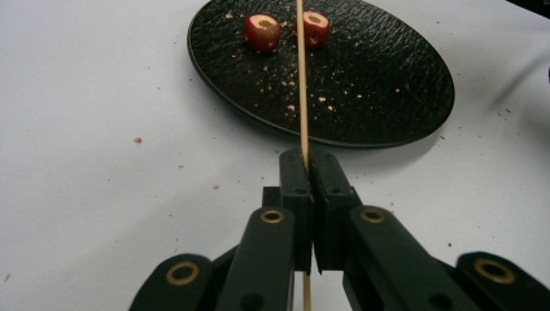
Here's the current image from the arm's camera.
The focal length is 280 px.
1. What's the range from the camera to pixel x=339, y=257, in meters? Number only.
0.079
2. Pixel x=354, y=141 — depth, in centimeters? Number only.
16.4
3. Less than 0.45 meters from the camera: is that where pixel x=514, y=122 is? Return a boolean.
True
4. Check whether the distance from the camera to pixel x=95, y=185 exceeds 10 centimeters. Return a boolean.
True
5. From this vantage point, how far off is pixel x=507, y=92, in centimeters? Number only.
26.5
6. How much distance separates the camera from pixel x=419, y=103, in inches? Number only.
8.1
